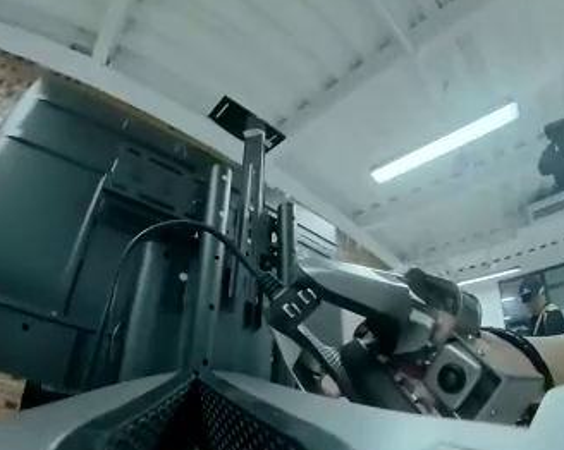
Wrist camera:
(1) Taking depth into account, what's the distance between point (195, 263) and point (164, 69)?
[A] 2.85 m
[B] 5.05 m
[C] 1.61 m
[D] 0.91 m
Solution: C
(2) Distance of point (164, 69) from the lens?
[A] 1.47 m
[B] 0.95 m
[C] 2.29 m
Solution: A
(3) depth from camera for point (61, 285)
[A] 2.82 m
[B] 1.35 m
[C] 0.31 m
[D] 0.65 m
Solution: C
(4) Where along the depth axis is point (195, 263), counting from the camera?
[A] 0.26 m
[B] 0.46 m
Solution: B
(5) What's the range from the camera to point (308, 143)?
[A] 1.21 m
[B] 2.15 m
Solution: B
